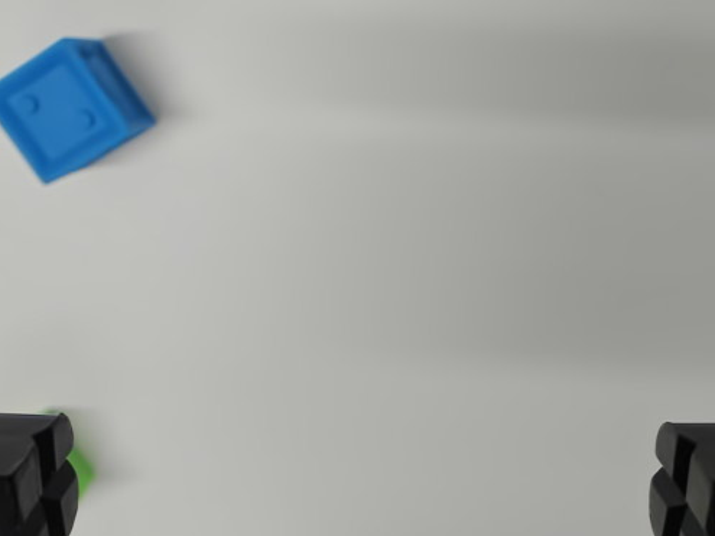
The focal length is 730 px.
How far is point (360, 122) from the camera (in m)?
0.419
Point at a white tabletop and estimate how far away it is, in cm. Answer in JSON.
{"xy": [455, 257], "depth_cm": 43.7}
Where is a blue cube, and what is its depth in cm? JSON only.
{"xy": [65, 107], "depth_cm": 36.7}
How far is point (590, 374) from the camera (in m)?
0.456
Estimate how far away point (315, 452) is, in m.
0.463
